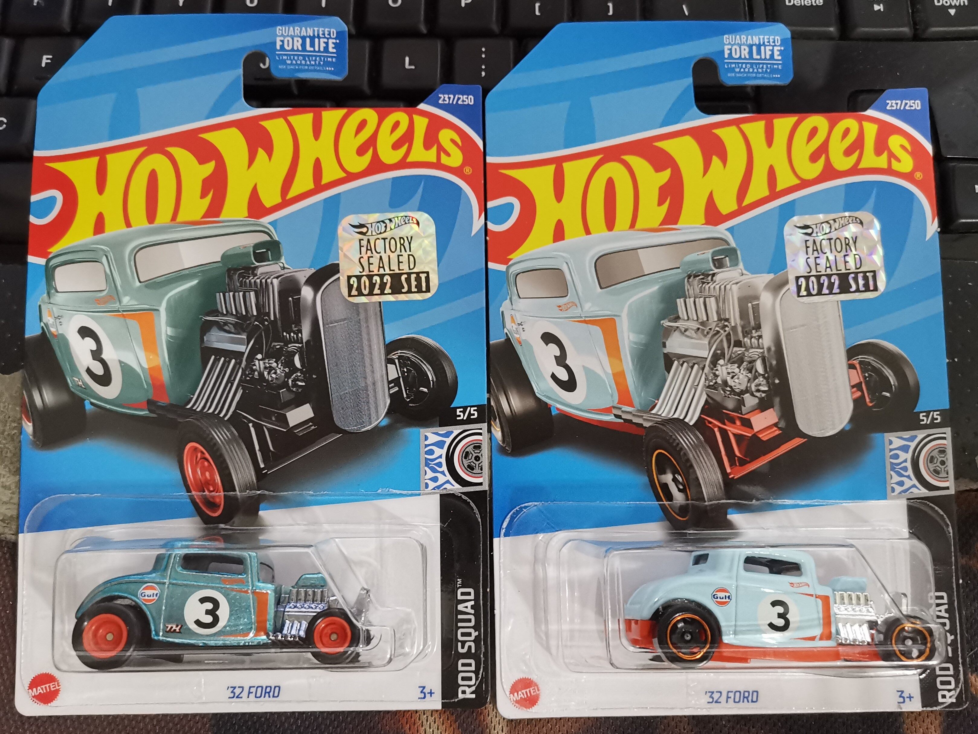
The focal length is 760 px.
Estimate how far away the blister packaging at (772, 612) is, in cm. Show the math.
Edges: (496, 627), (956, 601)
Actual span: about 9.7 cm
Apparent span = sqrt((956 - 496)^2 + (627 - 601)^2) = 461 px
Distance from the camera = focal length * actual span / apparent span = 760 * 9.7 / 461 = 16.0 cm
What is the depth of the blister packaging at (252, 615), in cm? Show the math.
Edges: (17, 612), (489, 598)
Actual span: about 9.9 cm
Apparent span = sqrt((489 - 17)^2 + (612 - 598)^2) = 472 px
Distance from the camera = focal length * actual span / apparent span = 760 * 9.9 / 472 = 15.9 cm
